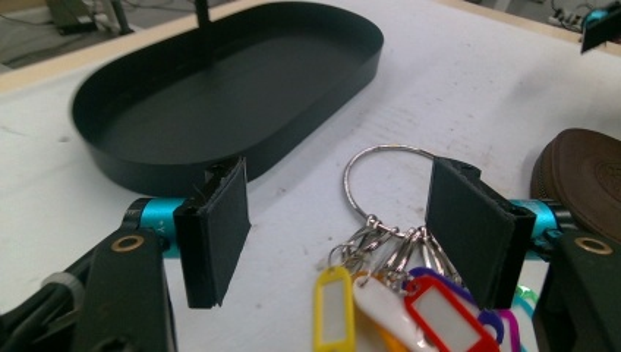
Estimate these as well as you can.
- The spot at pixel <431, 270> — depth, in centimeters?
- Depth: 15.8 centimetres.
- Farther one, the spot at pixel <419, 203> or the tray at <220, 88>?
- The tray at <220, 88> is further away.
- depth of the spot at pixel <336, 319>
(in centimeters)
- Close to 14.4 centimetres.
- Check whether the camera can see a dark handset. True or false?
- false
